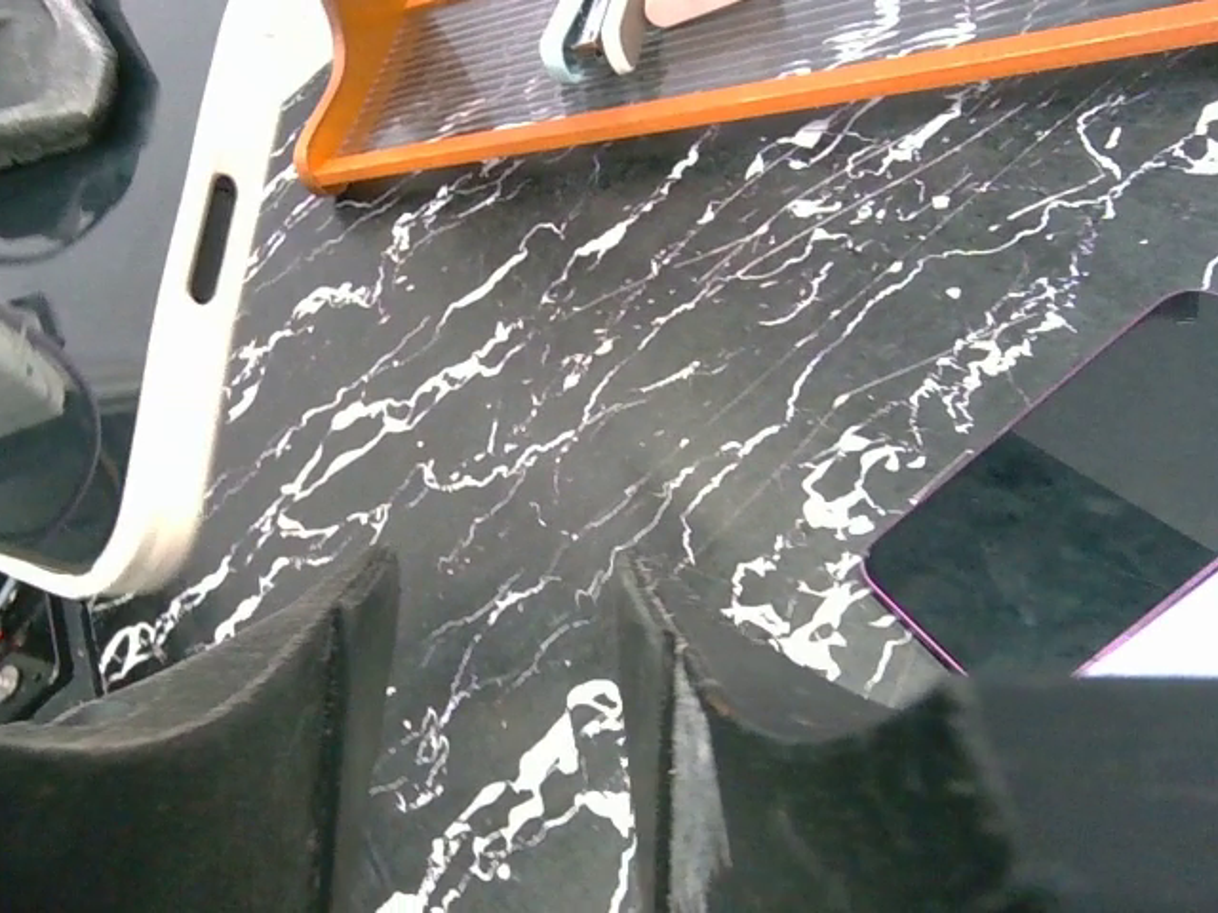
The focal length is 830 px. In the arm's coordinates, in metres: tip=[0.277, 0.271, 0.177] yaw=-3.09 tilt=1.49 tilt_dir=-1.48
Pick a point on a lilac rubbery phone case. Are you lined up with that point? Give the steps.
Lilac rubbery phone case: at (1146, 619)
Where the gripper would land if lowered vertically: (733, 767)
Offset right in the image ≈ 0.126 m
Offset up in the image ≈ 0.025 m
Image right, in the arm's axes = (cos(yaw), sin(yaw)) = (cos(-3.09), sin(-3.09)) = (-0.999, -0.052)
Image up, in the arm's axes = (-sin(yaw), cos(yaw)) = (0.052, -0.999)
Move = offset right * image right + offset up * image up = 0.126 * (-0.999, -0.052) + 0.025 * (0.052, -0.999) = (-0.125, -0.032) m
New position = tip + move = (0.277, 0.271) + (-0.125, -0.032) = (0.152, 0.239) m
Length of the move = sqrt((-0.125)^2 + (-0.032)^2) = 0.129 m
Lined up (within 0.02 m)? 0.129 >= 0.02, so no
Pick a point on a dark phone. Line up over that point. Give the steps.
Dark phone: at (1186, 438)
Where the gripper would land if lowered vertically: (733, 767)
Offset right in the image ≈ 0.156 m
Offset up in the image ≈ 0.077 m
Image right, in the arm's axes = (cos(yaw), sin(yaw)) = (cos(-3.09), sin(-3.09)) = (-0.999, -0.052)
Image up, in the arm's axes = (-sin(yaw), cos(yaw)) = (0.052, -0.999)
Move = offset right * image right + offset up * image up = 0.156 * (-0.999, -0.052) + 0.077 * (0.052, -0.999) = (-0.152, -0.085) m
New position = tip + move = (0.277, 0.271) + (-0.152, -0.085) = (0.125, 0.186) m
Length of the move = sqrt((-0.152)^2 + (-0.085)^2) = 0.174 m
Lined up already (within 0.02 m)? 0.174 >= 0.02, so no
